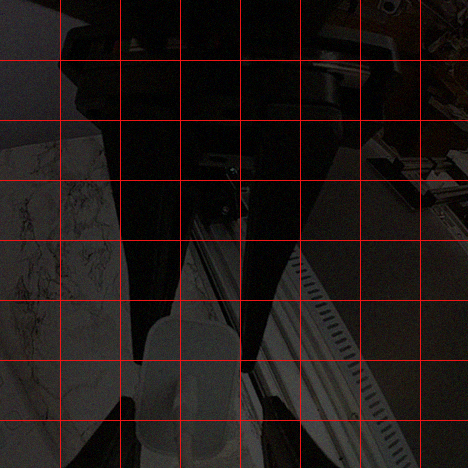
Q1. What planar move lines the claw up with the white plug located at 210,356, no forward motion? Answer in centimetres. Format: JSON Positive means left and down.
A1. {"left_cm": -0.2, "down_cm": -2.2}

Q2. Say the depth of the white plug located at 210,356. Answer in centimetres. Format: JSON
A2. {"estimate_cm": 8.6}

